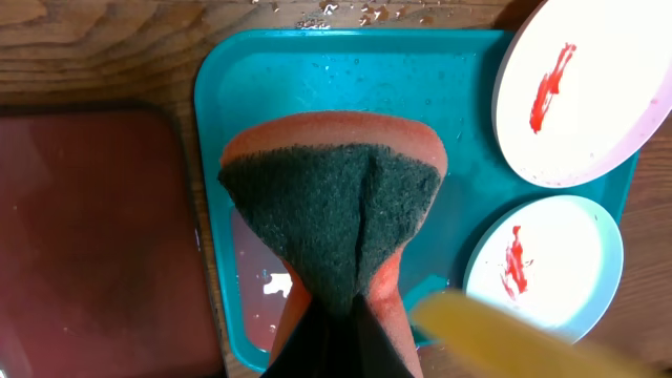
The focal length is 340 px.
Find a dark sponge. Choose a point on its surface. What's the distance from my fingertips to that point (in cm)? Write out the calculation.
Where the fingertips would meet: pixel (333, 310), depth: about 9.5 cm
Dark sponge: pixel (332, 201), depth: about 8.0 cm
Forward = object depth - fingertip depth = 8.0 - 9.5 = -1.5 cm
Right of the fingertips: about 0.0 cm
Down from the fingertips: about -3.1 cm
Total distance = sqrt(forward^2 + right^2 + down^2) = sqrt((-1.5)^2 + 0.0^2 + (-3.1)^2) = 3.4 cm
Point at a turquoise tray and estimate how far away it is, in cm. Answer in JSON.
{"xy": [410, 74], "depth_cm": 27.6}
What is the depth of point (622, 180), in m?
0.354
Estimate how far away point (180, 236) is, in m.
0.274
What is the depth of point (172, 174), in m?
0.258
